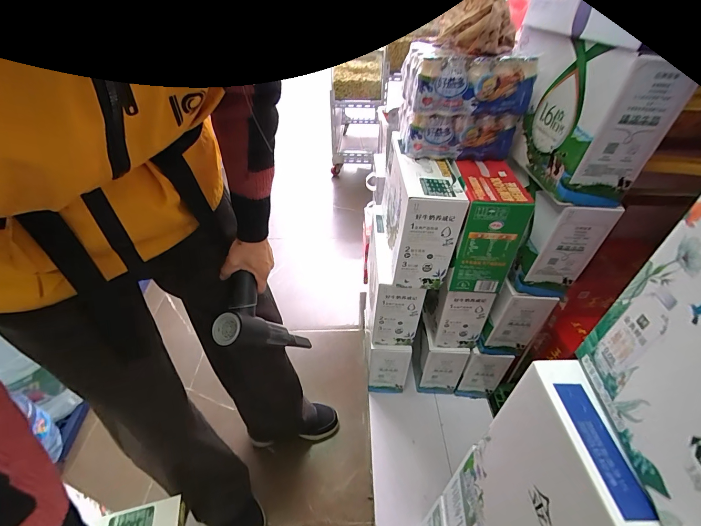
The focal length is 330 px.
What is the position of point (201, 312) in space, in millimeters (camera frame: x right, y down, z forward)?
(-314, 104, 688)

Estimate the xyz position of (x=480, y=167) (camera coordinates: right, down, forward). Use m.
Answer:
(0.254, -0.187, 0.636)

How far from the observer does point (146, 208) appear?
1.238 feet

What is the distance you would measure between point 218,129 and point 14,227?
24.4 cm

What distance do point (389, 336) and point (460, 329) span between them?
16.9cm

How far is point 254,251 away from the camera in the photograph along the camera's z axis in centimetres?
53.6

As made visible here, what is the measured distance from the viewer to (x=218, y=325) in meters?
0.51

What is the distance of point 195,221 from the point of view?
0.46 m

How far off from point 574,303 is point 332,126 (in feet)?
4.97

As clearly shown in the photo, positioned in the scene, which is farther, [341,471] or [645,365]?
[341,471]

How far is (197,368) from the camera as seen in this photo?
1063 mm

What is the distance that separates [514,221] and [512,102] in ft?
0.71

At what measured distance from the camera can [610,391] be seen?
0.24 metres

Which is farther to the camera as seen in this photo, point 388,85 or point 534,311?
point 388,85

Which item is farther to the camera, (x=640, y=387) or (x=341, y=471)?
(x=341, y=471)

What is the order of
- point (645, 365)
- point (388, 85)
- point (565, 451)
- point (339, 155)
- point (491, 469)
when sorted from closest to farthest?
point (645, 365)
point (565, 451)
point (491, 469)
point (388, 85)
point (339, 155)

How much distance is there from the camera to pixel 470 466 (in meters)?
0.41

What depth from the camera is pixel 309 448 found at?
92.9 centimetres

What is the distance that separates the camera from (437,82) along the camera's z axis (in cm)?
55.3

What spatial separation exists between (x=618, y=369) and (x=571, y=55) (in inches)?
20.17

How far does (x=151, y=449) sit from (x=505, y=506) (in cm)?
50.9

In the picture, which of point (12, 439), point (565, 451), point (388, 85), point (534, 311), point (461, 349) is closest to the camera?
point (565, 451)

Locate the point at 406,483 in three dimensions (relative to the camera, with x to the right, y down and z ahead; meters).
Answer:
(0.131, 0.517, 0.764)
